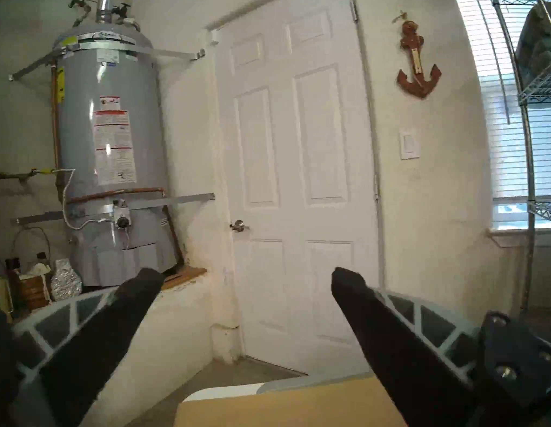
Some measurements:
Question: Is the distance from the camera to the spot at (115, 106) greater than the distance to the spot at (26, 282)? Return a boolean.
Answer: true

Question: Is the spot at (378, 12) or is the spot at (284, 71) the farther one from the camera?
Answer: the spot at (284, 71)

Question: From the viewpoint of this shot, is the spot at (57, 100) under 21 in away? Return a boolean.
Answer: false

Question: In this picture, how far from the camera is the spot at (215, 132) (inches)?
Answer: 59 in

